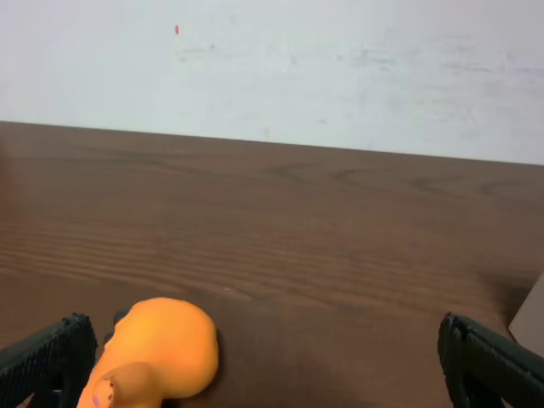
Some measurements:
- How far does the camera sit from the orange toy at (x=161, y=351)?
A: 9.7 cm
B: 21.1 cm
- B
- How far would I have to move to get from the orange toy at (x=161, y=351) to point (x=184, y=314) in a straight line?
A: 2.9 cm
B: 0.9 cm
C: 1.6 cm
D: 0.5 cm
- A
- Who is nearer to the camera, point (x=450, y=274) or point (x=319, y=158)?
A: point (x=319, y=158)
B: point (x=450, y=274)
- B
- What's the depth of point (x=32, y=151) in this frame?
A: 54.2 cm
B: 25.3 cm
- A
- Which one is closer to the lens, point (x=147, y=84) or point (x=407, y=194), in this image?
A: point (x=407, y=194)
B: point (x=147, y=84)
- A
